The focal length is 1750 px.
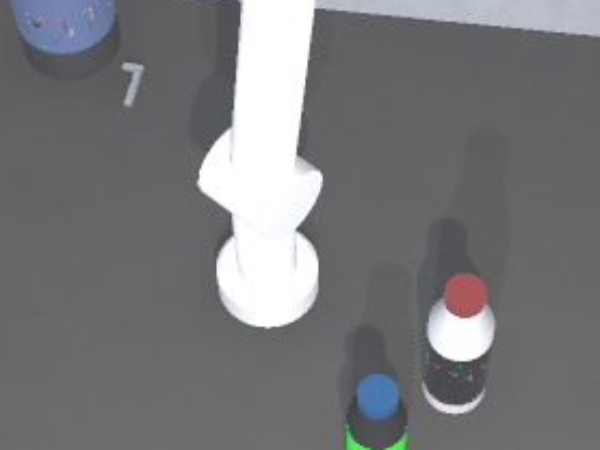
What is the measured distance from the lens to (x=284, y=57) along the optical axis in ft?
3.829

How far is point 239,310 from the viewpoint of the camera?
1.408 meters

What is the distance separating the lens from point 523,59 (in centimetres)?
155.5

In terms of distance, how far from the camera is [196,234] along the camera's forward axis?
4.823 ft

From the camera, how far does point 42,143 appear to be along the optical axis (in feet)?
4.991

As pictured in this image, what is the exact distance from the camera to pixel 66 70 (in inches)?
60.70

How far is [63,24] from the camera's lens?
1487 millimetres

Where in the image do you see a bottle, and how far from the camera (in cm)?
[375, 433], 126.5 cm
